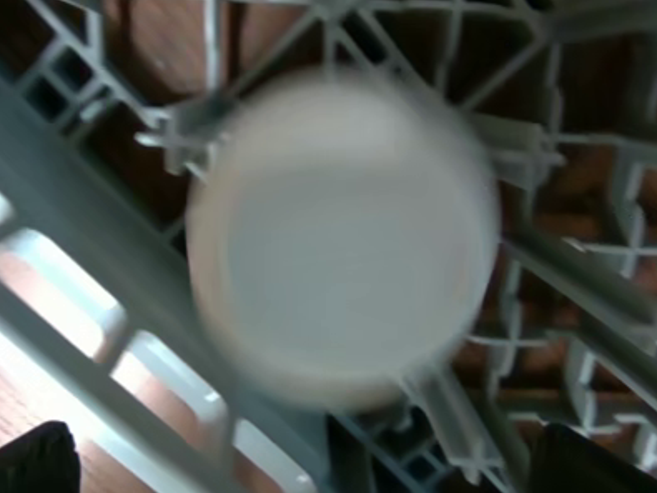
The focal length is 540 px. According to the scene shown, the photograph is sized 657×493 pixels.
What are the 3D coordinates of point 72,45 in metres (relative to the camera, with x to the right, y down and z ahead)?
(-0.082, -0.064, 0.168)

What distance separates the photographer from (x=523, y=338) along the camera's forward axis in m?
0.21

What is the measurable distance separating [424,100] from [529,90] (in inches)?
1.46

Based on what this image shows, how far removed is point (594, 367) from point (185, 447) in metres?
0.17

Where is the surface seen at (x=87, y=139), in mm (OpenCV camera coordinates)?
(-83, -37, 182)

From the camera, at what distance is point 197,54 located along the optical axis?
180mm

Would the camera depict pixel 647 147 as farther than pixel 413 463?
No

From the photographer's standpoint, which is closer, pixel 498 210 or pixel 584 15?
pixel 584 15

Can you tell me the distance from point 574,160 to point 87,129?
0.573 ft

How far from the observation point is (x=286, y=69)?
184 mm

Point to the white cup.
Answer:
(341, 237)

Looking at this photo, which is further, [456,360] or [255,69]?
[456,360]

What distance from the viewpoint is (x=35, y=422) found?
223 mm

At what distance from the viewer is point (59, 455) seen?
9.0 centimetres

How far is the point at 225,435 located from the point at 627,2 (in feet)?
0.57

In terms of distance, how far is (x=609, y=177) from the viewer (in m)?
0.21

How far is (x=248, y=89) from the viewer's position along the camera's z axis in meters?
0.18

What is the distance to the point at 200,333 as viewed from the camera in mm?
166
